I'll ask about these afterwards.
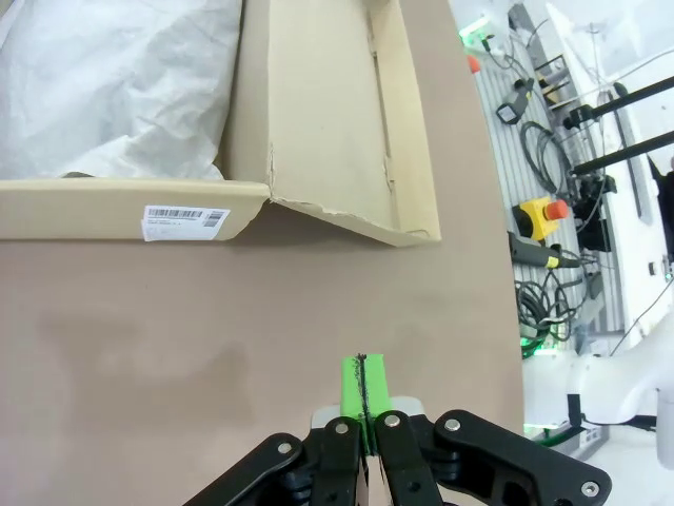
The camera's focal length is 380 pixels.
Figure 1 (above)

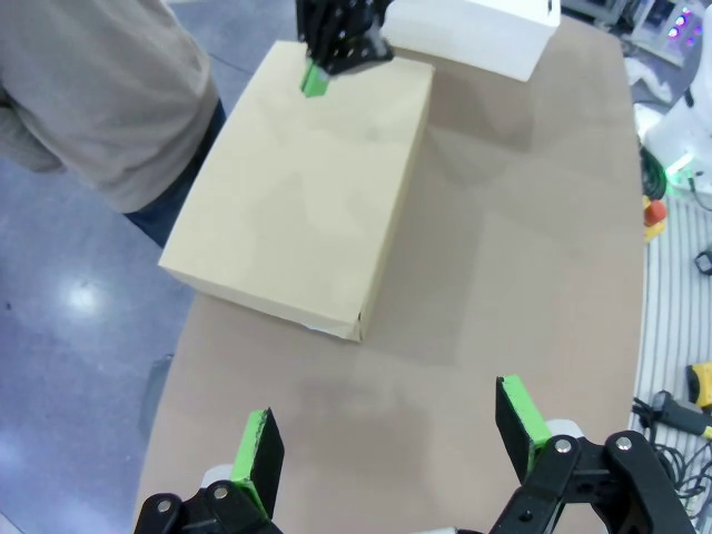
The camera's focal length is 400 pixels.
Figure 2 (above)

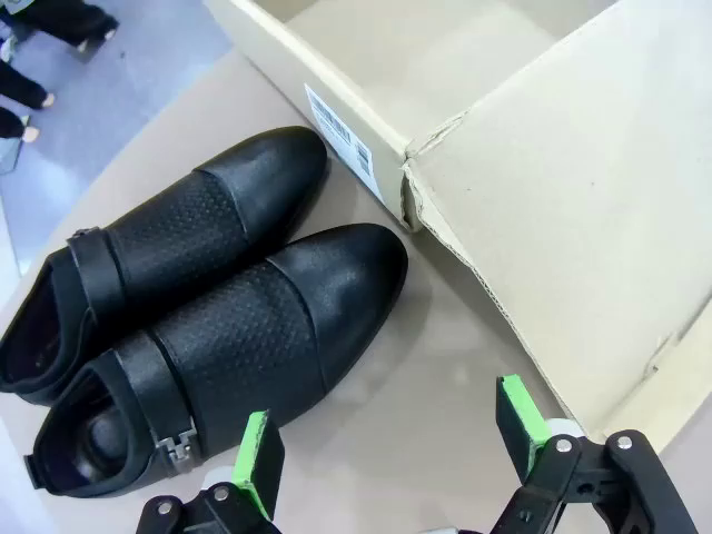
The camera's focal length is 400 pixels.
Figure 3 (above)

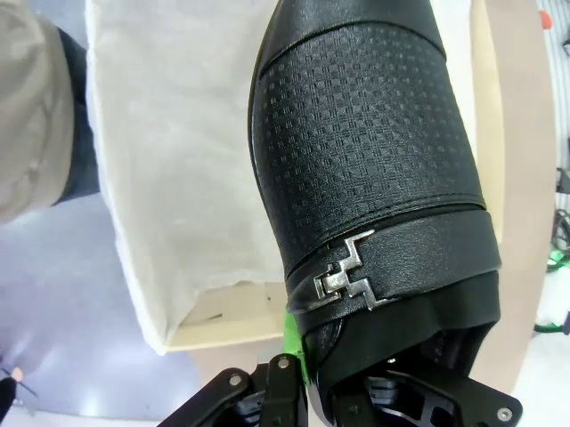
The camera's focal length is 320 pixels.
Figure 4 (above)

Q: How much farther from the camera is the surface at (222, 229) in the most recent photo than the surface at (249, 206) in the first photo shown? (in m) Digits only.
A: 0.149
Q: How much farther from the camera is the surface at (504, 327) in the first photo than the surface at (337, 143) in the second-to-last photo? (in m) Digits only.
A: 0.249
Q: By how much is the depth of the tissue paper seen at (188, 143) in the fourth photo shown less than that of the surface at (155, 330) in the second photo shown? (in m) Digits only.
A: 1.043
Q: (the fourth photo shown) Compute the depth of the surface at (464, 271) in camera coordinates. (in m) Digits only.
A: 0.085
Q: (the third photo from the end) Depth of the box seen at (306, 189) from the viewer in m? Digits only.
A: 0.398
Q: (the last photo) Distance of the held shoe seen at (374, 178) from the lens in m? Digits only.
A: 0.093
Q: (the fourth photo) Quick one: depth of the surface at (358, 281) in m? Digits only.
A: 0.090
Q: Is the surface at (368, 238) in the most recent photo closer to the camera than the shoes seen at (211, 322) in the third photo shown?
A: Yes.
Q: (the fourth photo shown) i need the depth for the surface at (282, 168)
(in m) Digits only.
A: 0.107
